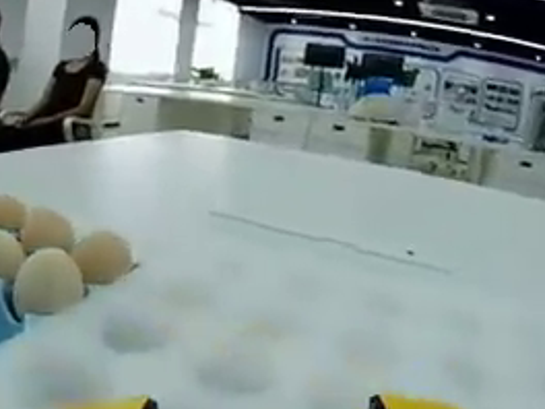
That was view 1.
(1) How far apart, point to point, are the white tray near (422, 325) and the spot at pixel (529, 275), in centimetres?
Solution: Around 27.2 cm.
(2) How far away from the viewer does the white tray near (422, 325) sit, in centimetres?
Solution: Estimated at 23.9 cm.
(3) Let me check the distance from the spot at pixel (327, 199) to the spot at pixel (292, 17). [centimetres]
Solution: approx 617.9 cm
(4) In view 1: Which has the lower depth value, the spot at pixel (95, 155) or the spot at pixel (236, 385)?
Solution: The spot at pixel (236, 385) sits closer.
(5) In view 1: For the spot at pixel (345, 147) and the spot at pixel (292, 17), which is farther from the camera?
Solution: The spot at pixel (292, 17) is more distant.
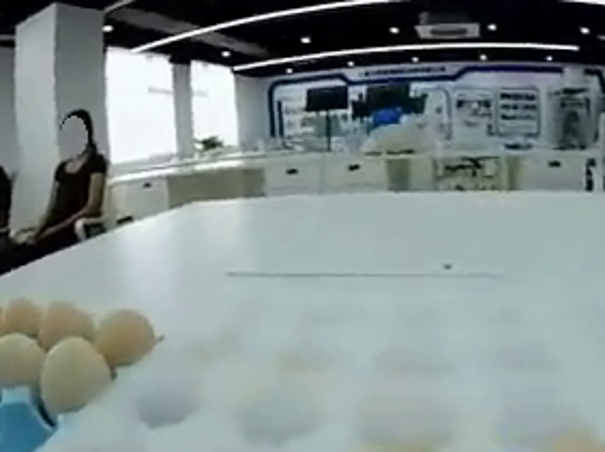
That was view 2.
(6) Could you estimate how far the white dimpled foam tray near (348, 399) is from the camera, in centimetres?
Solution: 17.9 cm, roughly.
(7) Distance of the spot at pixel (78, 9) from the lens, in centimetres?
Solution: Estimated at 394.6 cm.
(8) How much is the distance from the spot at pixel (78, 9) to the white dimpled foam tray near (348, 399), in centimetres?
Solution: The distance is about 507.3 cm.
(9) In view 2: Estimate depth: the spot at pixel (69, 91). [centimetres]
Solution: Approximately 401.0 cm.
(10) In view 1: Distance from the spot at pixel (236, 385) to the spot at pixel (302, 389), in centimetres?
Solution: Somewhere around 2.9 cm.
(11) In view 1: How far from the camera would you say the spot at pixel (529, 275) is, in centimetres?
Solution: Roughly 42.3 cm.
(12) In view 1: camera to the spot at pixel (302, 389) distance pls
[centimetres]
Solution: It's 17.6 cm away.
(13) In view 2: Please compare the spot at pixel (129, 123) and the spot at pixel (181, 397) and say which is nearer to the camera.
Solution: Closer: the spot at pixel (181, 397)
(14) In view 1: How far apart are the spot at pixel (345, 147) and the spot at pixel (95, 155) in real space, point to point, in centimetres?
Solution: About 213.9 cm apart.
